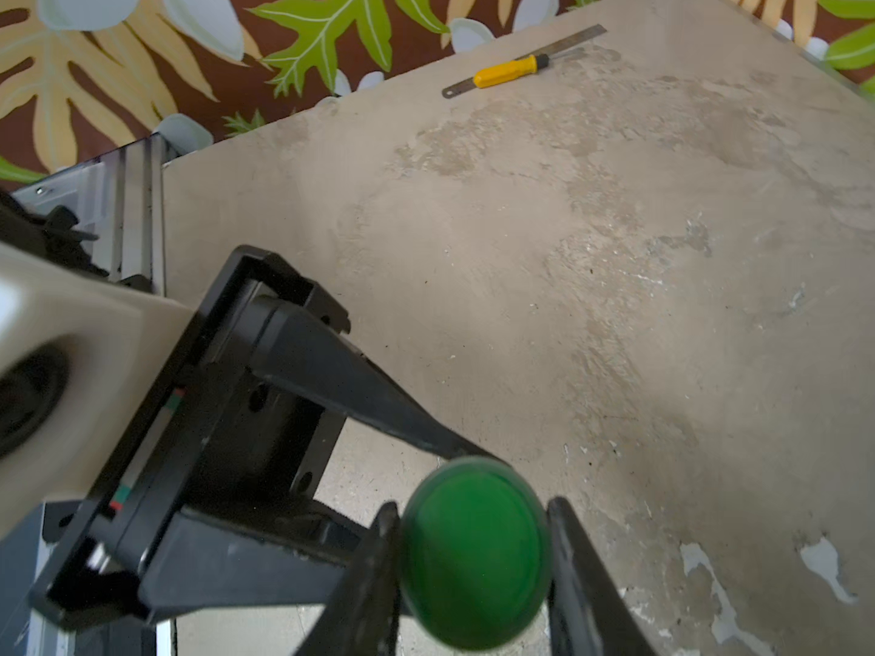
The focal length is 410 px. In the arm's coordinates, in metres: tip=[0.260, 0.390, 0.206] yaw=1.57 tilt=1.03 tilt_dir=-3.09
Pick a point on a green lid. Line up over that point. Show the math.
Green lid: at (477, 548)
Where the gripper would land: (471, 524)
Offset right in the picture ≈ 0.002 m
Offset up in the picture ≈ -0.005 m
Picture right, in the arm's axes = (cos(yaw), sin(yaw)) = (cos(1.57), sin(1.57)) = (0.001, 1.000)
Picture up, in the arm's axes = (-sin(yaw), cos(yaw)) = (-1.000, 0.001)
Move = offset right · picture right + offset up · picture up = 0.002 · (0.001, 1.000) + (-0.005) · (-1.000, 0.001) = (0.005, 0.002) m
Target = tip + move = (0.260, 0.390) + (0.005, 0.002) = (0.265, 0.392) m
Length of the move = √(0.005² + 0.002²) = 0.005 m
Lined up before moving (within 0.02 m)? 0.005 < 0.02, so yes
